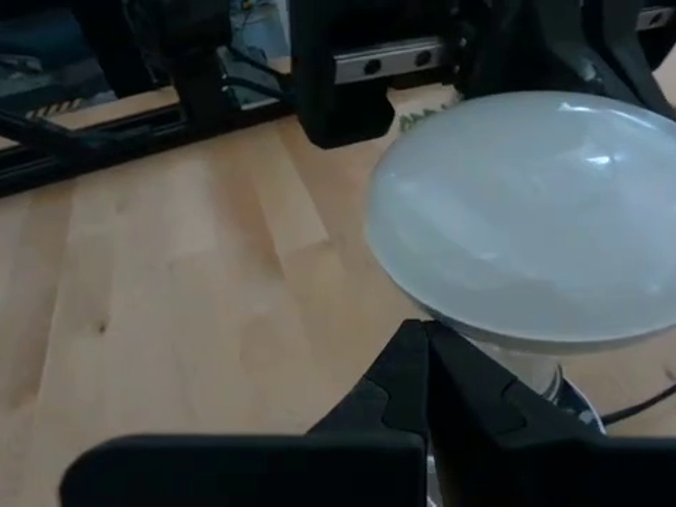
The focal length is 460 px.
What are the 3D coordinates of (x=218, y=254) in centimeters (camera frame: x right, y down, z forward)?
(-9.8, 0.1, 39.6)

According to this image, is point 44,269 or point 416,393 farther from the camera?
point 44,269

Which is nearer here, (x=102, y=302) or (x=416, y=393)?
(x=416, y=393)

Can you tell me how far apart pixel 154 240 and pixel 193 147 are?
16.1 cm

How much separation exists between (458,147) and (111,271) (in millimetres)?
355

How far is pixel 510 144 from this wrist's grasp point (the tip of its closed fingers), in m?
0.06

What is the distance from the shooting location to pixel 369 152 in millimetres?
474

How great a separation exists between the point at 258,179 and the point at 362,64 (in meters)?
0.33

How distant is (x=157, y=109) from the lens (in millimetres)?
555

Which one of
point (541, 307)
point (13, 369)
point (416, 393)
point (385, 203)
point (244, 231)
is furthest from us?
point (244, 231)

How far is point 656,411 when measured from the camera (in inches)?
9.21

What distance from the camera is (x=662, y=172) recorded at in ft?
0.36

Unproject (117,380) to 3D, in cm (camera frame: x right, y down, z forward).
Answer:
(-14.5, 8.4, 31.6)

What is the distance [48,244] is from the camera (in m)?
0.45

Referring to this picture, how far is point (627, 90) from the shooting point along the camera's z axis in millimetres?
144

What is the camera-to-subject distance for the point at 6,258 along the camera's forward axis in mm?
442

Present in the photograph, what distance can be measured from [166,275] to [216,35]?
0.25m

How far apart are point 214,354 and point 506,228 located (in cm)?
25.3

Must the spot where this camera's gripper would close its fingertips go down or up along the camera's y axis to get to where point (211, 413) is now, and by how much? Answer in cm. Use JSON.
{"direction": "down", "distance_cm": 7.8}

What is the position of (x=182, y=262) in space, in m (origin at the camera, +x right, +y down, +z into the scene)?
(-0.128, 0.008, 0.394)

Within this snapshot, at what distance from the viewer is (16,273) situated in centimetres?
42.2

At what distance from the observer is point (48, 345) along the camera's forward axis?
0.35 m

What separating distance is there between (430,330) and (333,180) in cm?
36.1

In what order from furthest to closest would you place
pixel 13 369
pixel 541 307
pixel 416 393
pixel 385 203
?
pixel 13 369
pixel 385 203
pixel 541 307
pixel 416 393

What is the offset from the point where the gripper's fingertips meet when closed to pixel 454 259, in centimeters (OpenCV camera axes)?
(0.8, -1.8, 0.2)

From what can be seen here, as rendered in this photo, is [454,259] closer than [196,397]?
Yes

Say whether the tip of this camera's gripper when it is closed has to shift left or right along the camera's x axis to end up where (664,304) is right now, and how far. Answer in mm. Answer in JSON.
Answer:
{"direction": "right", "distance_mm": 50}
